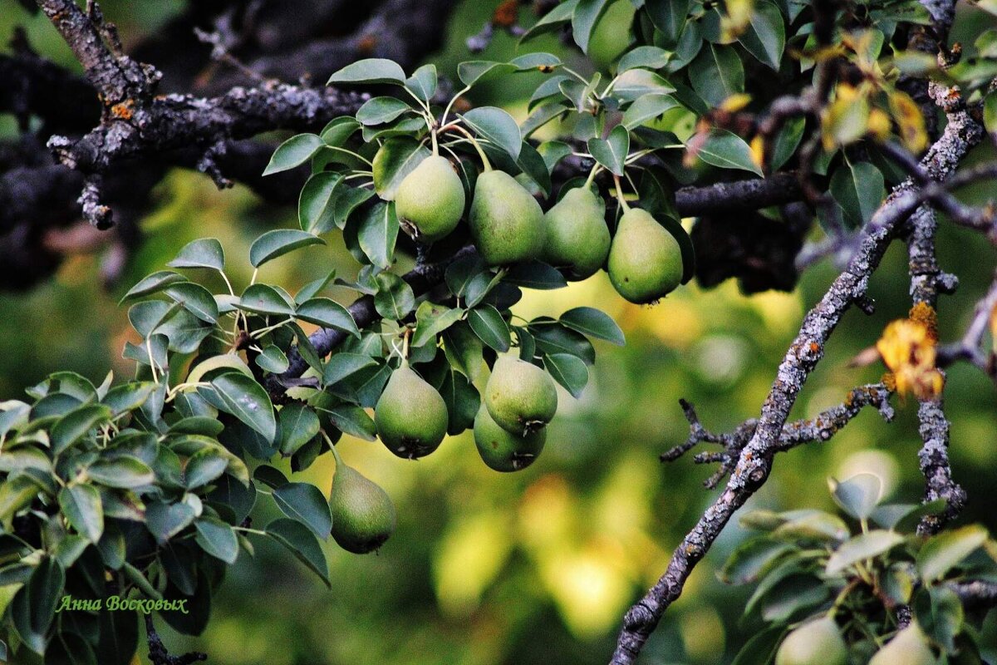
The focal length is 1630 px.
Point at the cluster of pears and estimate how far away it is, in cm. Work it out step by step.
Location: (542, 233)
Edges: (399, 189), (682, 268)
Size in pixels = sqrt((682 - 399)^2 + (268 - 189)^2) = 294 px
True size: about 20.4 cm
Distance = focal length * true size / size in pixels = 1630 * 20.4 / 294 = 113.1 cm
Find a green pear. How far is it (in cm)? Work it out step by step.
Location: (644, 258)
Edges: (635, 208), (651, 301)
Size in pixels = sqrt((651 - 635)^2 + (301 - 208)^2) = 94 px
True size: about 6.6 cm
Distance = focal length * true size / size in pixels = 1630 * 6.6 / 94 = 114.4 cm
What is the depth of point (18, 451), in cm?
93.1
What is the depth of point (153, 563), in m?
0.98
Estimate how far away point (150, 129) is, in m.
1.26
